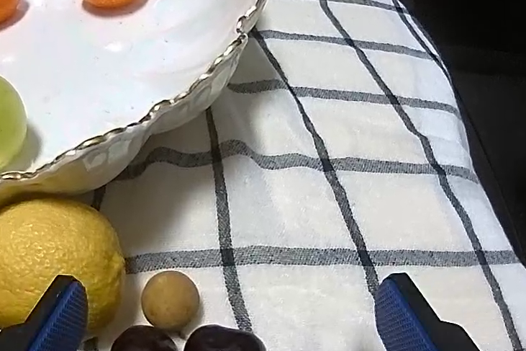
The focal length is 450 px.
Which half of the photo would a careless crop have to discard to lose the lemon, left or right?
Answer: Left
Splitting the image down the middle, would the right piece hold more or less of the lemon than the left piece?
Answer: Less
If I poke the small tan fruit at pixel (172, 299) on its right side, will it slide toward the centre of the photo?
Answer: No
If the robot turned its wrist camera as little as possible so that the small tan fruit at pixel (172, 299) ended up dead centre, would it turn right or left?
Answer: Left
